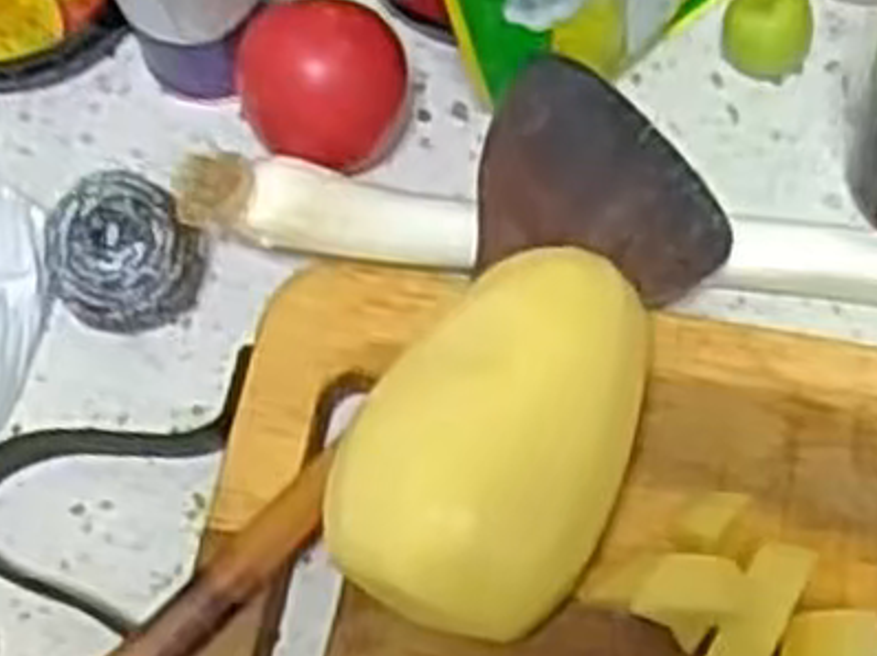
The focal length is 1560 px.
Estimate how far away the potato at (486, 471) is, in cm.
46.3
